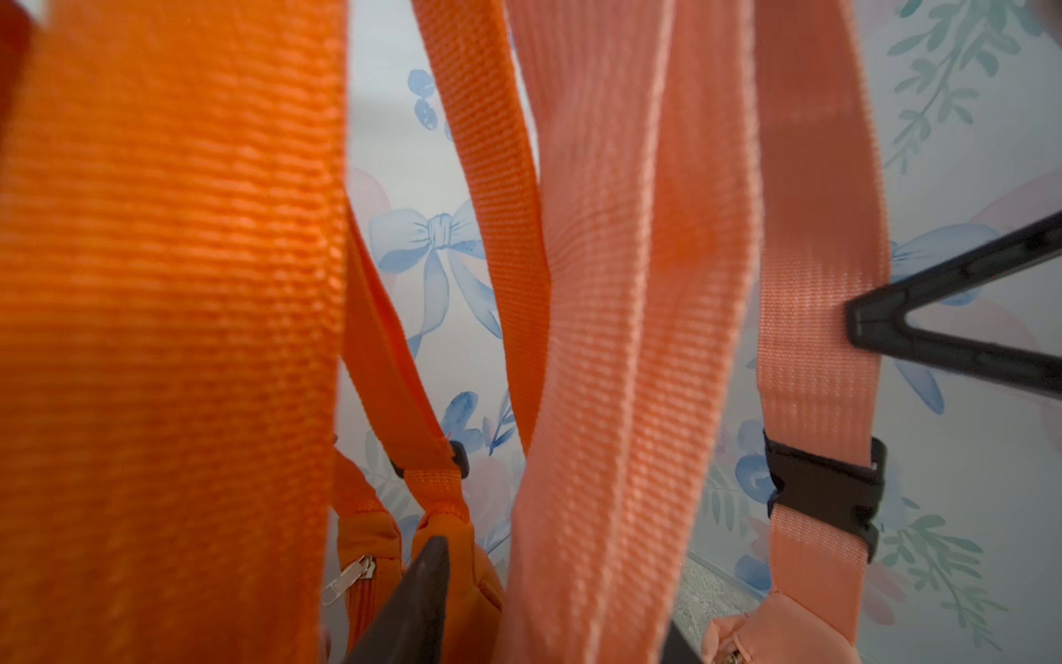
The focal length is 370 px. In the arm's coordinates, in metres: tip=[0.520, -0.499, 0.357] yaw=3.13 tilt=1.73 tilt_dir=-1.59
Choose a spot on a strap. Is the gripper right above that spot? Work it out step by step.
Strap: at (824, 224)
Going straight down, the gripper lands at: (523, 548)
Gap right in the picture: about 0.108 m
Gap up in the picture: about 0.062 m
Picture right, in the arm's axes = (cos(yaw), sin(yaw)) = (cos(3.13), sin(3.13)) = (-1.000, 0.012)
Picture up, in the arm's axes = (-sin(yaw), cos(yaw)) = (-0.012, -1.000)
Move = gap right * picture right + gap up * picture up = 0.108 * (-1.000, 0.012) + 0.062 * (-0.012, -1.000) = (-0.109, -0.061) m
Target = tip + move = (0.520, -0.499) + (-0.109, -0.061) = (0.411, -0.560) m
Length of the move = sqrt((-0.109)^2 + (-0.061)^2) = 0.125 m
Lined up (within 0.02 m)? 0.125 >= 0.02, so no
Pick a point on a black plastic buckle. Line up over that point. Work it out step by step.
Black plastic buckle: at (831, 489)
Going straight down, the gripper lands at: (523, 548)
Gap right in the picture: about 0.135 m
Gap up in the picture: about 0.061 m
Picture right, in the arm's axes = (cos(yaw), sin(yaw)) = (cos(3.13), sin(3.13)) = (-1.000, 0.012)
Picture up, in the arm's axes = (-sin(yaw), cos(yaw)) = (-0.012, -1.000)
Move = gap right * picture right + gap up * picture up = 0.135 * (-1.000, 0.012) + 0.061 * (-0.012, -1.000) = (-0.136, -0.059) m
Target = tip + move = (0.520, -0.499) + (-0.136, -0.059) = (0.384, -0.558) m
Length of the move = sqrt((-0.136)^2 + (-0.059)^2) = 0.148 m
Already lined up (within 0.02 m)? 0.148 >= 0.02, so no
